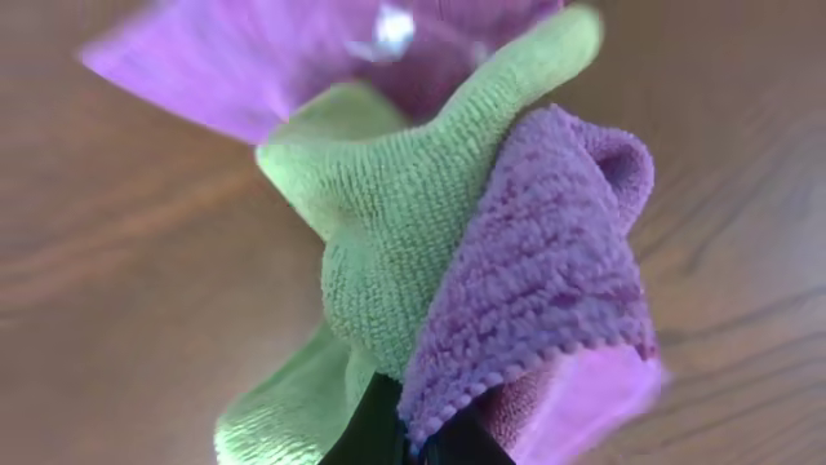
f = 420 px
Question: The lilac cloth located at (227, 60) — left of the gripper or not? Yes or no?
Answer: Yes

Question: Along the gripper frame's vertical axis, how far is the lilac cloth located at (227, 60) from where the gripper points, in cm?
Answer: Up: 6.1 centimeters

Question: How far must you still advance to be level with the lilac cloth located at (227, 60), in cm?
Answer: 19.5 centimeters

